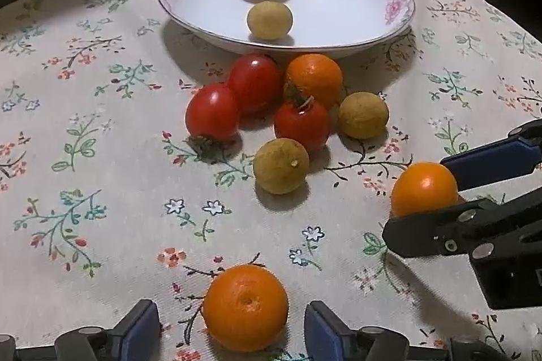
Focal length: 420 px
the orange @ x=245, y=308 real width - 1.2in.
further back: the white flowered plate @ x=371, y=0 or the floral cloth @ x=8, y=170 - The white flowered plate.
greater camera distance (the longan @ x=269, y=20, the orange @ x=245, y=308) - The longan.
